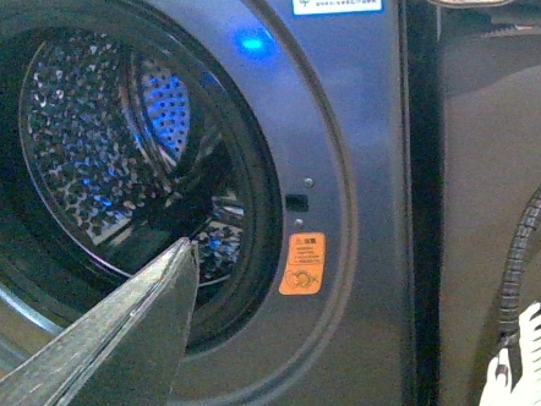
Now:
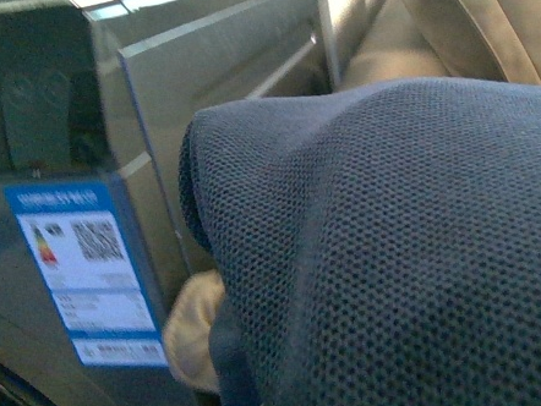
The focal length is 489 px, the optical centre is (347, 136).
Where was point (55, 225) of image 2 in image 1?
out of view
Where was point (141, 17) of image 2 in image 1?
out of view
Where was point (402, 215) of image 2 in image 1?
out of view
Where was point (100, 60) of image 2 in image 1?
out of view
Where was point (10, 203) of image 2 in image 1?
out of view
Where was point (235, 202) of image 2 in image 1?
out of view
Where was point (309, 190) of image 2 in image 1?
out of view
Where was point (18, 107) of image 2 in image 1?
out of view
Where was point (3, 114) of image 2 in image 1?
out of view
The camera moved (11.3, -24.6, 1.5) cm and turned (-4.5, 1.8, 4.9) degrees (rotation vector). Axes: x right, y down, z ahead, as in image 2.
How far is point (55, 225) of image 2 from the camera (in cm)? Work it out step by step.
In image 1: out of view, so can't triangulate
Estimated depth: about 26.7 cm
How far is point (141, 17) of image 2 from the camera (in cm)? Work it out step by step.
In image 1: out of view, so can't triangulate
Estimated depth: about 27.0 cm
